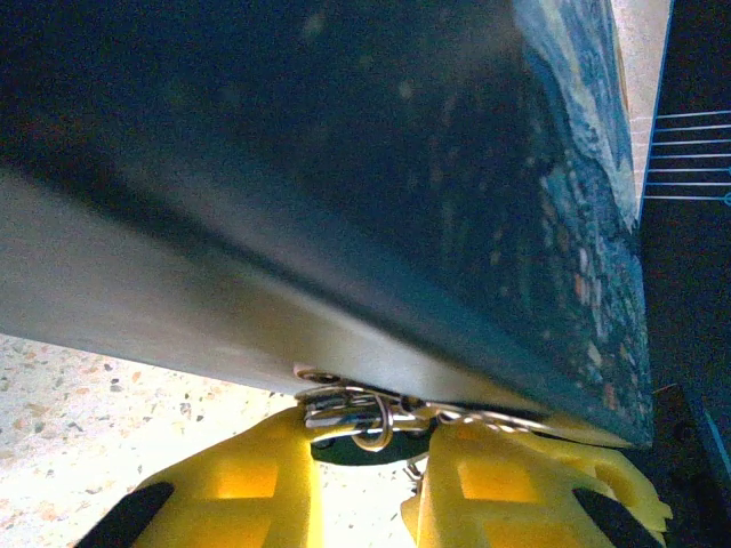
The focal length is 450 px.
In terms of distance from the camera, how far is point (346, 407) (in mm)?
83

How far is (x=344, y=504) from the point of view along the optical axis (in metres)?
0.19

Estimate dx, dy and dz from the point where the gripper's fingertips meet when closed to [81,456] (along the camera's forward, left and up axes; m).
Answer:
(0.013, 0.070, -0.010)

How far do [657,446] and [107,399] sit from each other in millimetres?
161

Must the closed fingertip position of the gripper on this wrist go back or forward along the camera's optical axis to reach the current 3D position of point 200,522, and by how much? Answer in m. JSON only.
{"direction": "back", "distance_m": 0.036}

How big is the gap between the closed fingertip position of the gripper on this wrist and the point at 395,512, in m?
0.15

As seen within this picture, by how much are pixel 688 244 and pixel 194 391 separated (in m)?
0.67

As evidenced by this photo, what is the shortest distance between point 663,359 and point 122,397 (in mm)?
678

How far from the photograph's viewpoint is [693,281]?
581mm

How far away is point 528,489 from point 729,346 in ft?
2.15

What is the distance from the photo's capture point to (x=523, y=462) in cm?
6.9

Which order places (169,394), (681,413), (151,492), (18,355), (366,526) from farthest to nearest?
(366,526)
(681,413)
(169,394)
(18,355)
(151,492)

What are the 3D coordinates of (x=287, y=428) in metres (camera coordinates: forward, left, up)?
(0.080, 0.014, -0.028)

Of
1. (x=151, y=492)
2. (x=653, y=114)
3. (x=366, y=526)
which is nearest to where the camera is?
(x=151, y=492)

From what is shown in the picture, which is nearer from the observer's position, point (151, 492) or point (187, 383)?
point (151, 492)

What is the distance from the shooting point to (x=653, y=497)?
12.0 cm

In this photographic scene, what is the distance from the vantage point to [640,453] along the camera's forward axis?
0.13 metres

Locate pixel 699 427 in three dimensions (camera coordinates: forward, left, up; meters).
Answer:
(0.139, -0.105, -0.049)

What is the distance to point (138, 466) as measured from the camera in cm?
11.7

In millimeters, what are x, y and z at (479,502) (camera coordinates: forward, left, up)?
(58, -15, -30)

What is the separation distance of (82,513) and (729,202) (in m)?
0.72

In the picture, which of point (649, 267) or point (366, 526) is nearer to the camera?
point (366, 526)

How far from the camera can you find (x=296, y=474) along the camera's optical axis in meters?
0.07

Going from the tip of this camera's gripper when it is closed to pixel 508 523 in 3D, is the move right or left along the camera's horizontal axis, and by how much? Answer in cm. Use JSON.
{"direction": "right", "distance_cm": 1.7}

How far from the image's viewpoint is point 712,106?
577mm

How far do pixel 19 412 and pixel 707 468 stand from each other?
182 millimetres

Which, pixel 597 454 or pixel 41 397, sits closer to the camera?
pixel 41 397
